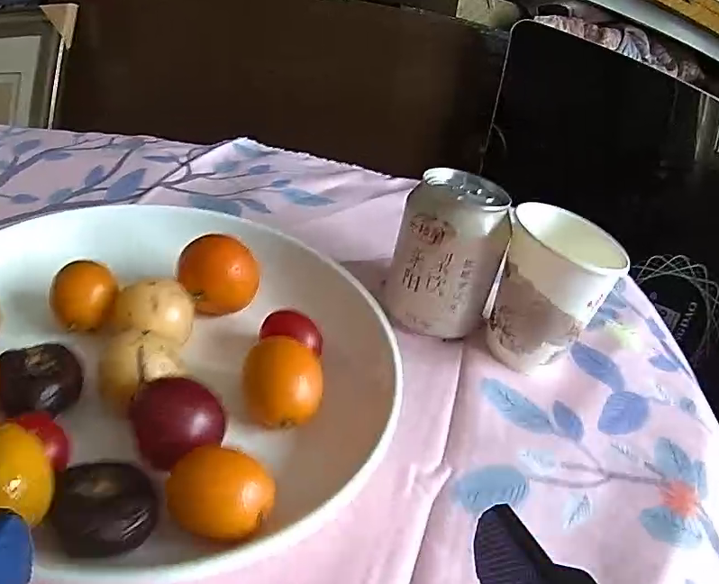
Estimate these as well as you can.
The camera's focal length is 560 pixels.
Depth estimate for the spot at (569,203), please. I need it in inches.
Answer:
~39.1in
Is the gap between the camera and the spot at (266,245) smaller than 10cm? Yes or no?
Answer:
No
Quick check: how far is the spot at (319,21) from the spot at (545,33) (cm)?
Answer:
~41.5cm
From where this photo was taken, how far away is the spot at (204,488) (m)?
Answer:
~0.171m
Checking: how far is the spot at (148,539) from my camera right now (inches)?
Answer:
~6.6in
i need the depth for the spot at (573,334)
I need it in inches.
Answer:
~12.2in
